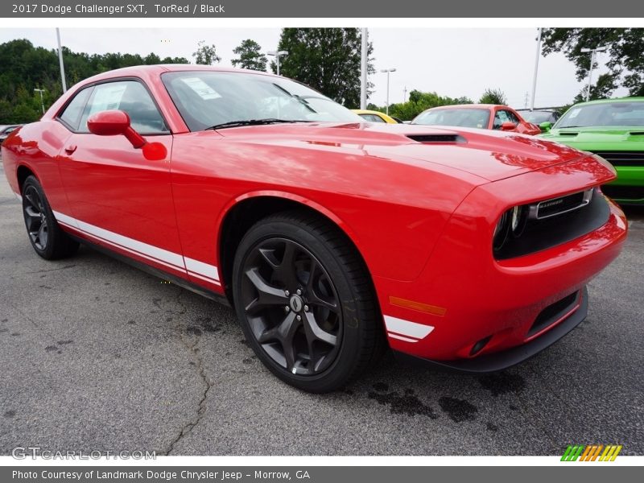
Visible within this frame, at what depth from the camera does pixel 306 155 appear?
1.68 metres

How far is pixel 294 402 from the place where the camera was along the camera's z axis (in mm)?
1795

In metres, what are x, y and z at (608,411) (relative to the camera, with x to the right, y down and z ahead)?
(1.11, 0.66, 1.70)

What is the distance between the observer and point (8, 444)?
5.12 ft

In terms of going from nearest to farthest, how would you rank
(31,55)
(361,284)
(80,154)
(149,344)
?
(361,284)
(149,344)
(80,154)
(31,55)

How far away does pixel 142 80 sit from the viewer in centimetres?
244

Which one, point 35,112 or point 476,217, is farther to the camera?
point 35,112

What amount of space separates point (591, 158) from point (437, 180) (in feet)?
3.12

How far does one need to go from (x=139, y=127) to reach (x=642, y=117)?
584cm

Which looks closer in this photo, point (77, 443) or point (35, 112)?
point (77, 443)

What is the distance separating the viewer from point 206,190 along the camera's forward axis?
1.94 m

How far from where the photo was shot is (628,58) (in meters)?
31.1

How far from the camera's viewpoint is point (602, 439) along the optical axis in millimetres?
1557

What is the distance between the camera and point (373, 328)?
159 cm

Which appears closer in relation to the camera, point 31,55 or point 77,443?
point 77,443

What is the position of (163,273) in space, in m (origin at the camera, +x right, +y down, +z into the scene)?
(-0.90, 0.18, 2.46)

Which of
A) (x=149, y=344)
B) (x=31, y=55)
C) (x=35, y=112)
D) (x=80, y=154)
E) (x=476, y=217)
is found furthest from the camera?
(x=31, y=55)

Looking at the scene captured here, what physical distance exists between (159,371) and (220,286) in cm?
48

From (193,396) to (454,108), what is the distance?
700 centimetres

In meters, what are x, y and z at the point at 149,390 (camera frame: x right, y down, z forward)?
(-0.75, 0.64, 1.88)

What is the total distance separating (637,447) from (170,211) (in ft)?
7.01

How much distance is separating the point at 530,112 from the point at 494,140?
513 inches

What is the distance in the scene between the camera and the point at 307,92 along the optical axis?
2.99m
